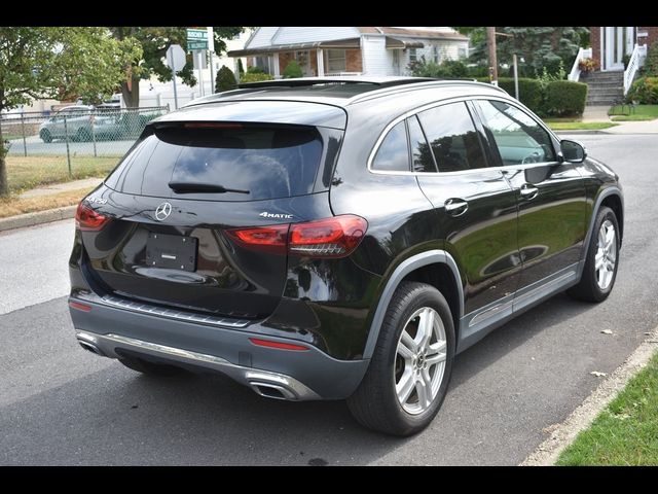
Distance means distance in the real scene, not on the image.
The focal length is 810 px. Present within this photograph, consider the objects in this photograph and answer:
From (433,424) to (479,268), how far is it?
3.04 feet

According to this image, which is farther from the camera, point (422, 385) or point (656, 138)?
point (656, 138)

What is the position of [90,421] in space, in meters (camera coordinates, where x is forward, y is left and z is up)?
(4.43, 1.30, -0.95)

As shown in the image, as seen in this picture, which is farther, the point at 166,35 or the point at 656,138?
the point at 166,35

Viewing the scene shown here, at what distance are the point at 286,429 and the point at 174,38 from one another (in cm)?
3520

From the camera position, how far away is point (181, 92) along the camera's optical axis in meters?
48.1

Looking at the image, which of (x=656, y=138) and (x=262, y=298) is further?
(x=656, y=138)

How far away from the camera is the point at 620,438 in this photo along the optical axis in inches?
150

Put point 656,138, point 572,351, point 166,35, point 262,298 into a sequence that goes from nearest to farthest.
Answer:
point 262,298 < point 572,351 < point 656,138 < point 166,35

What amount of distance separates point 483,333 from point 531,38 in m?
35.2

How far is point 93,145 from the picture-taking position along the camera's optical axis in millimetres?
18719

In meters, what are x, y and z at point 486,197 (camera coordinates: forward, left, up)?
(4.69, -0.91, 0.29)

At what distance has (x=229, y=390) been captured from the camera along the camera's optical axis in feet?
15.8

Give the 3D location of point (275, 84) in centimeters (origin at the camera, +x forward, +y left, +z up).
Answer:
(492, 33, 98)

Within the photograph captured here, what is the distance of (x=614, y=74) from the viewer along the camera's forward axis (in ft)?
118

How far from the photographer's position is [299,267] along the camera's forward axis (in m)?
3.65

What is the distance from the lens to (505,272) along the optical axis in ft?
16.1

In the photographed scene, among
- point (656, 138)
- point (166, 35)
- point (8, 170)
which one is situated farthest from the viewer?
point (166, 35)

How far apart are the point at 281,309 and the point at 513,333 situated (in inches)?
103

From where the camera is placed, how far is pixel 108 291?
427 centimetres

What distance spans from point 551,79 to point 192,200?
31590 millimetres

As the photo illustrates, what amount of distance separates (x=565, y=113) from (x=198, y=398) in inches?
1114

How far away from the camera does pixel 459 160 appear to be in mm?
4668
